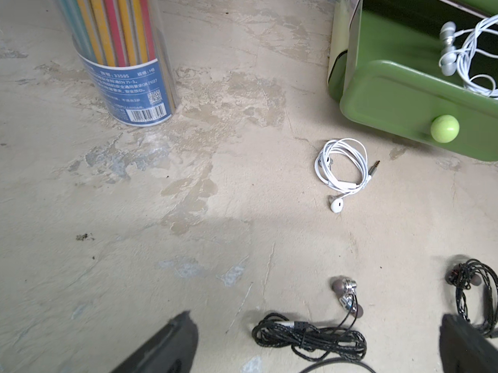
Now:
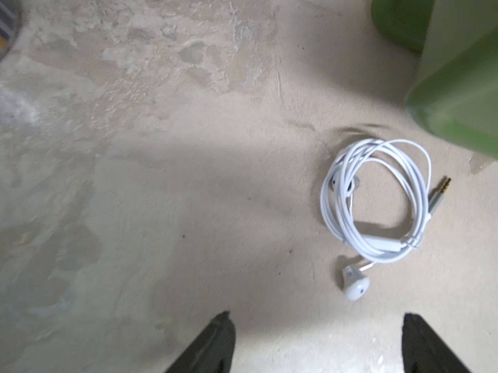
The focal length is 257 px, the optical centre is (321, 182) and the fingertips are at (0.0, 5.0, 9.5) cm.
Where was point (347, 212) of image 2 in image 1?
[329, 170]
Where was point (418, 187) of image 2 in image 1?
[362, 163]
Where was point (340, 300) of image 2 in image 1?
[330, 214]
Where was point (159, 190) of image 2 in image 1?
[240, 165]
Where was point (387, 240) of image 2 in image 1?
[350, 183]
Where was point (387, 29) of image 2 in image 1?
[335, 96]
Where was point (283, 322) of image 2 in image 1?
[303, 223]
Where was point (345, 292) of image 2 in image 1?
[332, 209]
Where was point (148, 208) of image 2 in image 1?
[236, 173]
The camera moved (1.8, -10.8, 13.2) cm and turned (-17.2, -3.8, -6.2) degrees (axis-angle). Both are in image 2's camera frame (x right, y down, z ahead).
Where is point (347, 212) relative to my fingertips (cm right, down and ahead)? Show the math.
In image 1: (329, 170)
Lens distortion: small
With the camera's turn undone = (329, 170) rotated by (17.2, 3.8, 6.2) degrees = (353, 91)
Parallax in y = 91 - 212 = -121 px
Pixels from centre = 91 - 182 = -91 px
Depth = (focal length · move down - pixels from centre · move ahead) / parallax = (257 · (-10.8) - (-91) · 13.2) / (-121) = (-2775.6 - (-1201.2)) / (-121) = -1574.4 / (-121) = 13.0 cm
Right of the camera = (x - centre x) · depth / focal length = (347 - 321) · 13.0 / 257 = 1.3 cm
Down from the camera = (y - centre y) · depth / focal length = (212 - 182) · 13.0 / 257 = 1.5 cm
From the fingertips = (right, down, depth) - fingertips = (1.3, 1.5, 13.0) - (0.0, 5.0, 9.5) = (1.3, -3.5, 3.5) cm
Between the fingers? no
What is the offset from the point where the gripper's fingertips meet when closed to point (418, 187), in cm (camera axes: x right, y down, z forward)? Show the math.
In image 1: (362, 163)
Lens distortion: small
With the camera's turn undone = (362, 163) rotated by (17.2, 3.8, 6.2) degrees = (390, 87)
Parallax in y = 87 - 187 = -100 px
Pixels from centre = 87 - 182 = -95 px
Depth = (focal length · move down - pixels from centre · move ahead) / parallax = (257 · (-10.8) - (-95) · 13.2) / (-100) = (-2775.6 - (-1254)) / (-100) = -1521.6 / (-100) = 15.2 cm
Right of the camera = (x - centre x) · depth / focal length = (418 - 321) · 15.2 / 257 = 5.7 cm
Down from the camera = (y - centre y) · depth / focal length = (187 - 182) · 15.2 / 257 = 0.3 cm
From the fingertips = (right, down, depth) - fingertips = (5.7, 0.3, 15.2) - (0.0, 5.0, 9.5) = (5.7, -4.7, 5.7) cm
Between the fingers? no
